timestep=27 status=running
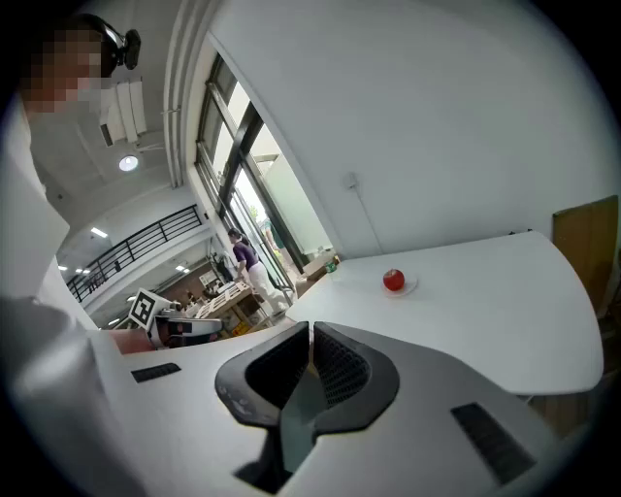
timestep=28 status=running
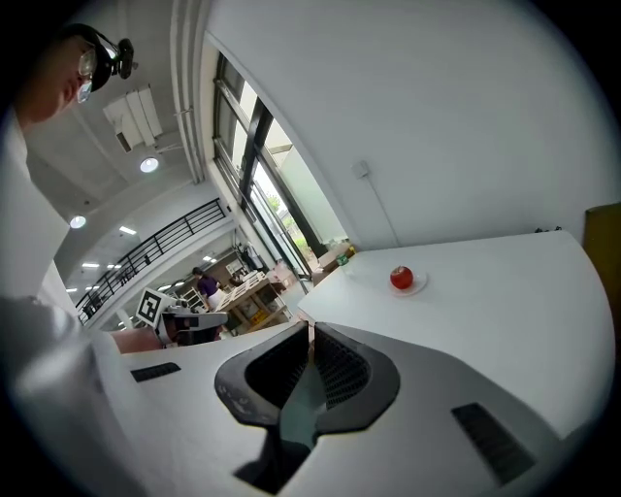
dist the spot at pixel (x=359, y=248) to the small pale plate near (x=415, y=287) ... 70 centimeters
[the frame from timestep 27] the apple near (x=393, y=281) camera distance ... 46 centimeters
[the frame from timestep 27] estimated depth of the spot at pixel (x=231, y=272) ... 347 centimeters
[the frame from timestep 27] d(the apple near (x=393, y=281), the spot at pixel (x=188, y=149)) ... 521 centimeters
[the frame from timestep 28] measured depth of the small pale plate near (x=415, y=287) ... 41 centimeters
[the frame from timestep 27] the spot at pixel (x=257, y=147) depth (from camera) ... 173 centimeters
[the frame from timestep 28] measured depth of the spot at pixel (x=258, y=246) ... 391 centimeters
